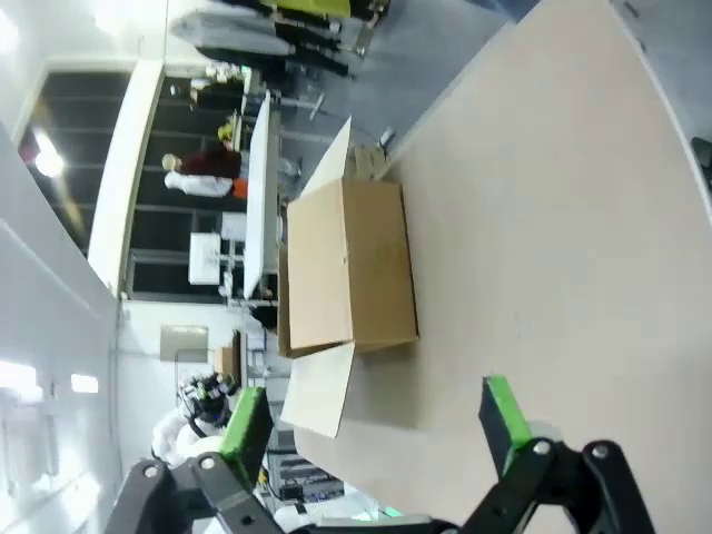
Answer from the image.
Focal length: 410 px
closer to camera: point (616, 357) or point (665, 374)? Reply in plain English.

Of point (616, 357) and point (665, 374), nearest the camera position is point (665, 374).

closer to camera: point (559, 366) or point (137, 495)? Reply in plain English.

Of point (559, 366) and point (137, 495), nearest the camera position is point (137, 495).

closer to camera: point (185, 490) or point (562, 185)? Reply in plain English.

Of point (185, 490) and point (562, 185), nearest the camera position is point (185, 490).

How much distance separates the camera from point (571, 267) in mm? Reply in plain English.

Along the camera's viewing axis, point (571, 267) is 354 mm out.

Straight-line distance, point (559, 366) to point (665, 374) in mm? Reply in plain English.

The direct distance between point (559, 366) and point (665, 374) works out to 129 mm.

